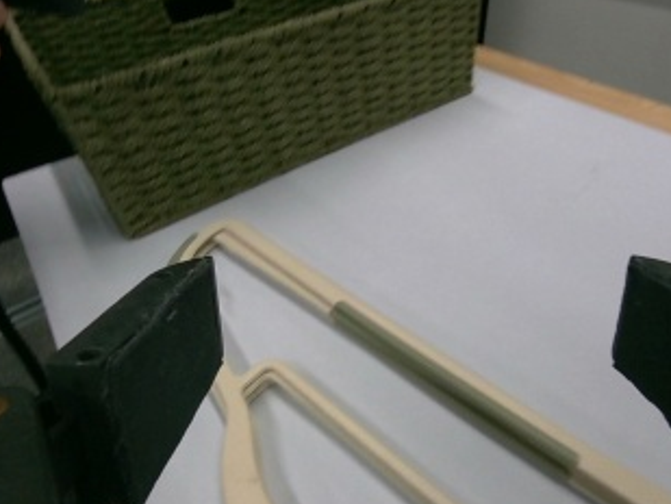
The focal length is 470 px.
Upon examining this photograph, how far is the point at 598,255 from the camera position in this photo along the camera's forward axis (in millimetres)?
303

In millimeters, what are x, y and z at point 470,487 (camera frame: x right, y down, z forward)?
(61, 107, 210)

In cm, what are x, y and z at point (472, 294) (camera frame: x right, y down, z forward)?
(8.7, 2.7, 29.4)

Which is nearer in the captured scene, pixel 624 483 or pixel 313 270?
pixel 624 483

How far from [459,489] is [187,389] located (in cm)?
17.2

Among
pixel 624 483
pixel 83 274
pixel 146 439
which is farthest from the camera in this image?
pixel 83 274

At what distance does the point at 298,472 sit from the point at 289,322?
0.307ft

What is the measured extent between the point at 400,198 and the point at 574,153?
0.163 meters

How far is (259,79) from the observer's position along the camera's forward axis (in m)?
0.365

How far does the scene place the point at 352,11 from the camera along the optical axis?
37.7 centimetres

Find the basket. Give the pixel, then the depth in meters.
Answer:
(274, 87), 0.376 meters

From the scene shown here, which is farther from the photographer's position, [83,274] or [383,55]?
[383,55]

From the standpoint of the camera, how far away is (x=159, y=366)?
75 mm

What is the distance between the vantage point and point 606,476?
0.665ft

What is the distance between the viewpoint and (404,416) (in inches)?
9.49

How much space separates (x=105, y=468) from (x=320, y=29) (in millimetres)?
367

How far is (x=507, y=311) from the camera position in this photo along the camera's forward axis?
280 millimetres

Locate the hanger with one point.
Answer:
(459, 398)

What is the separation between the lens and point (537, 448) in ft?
0.711
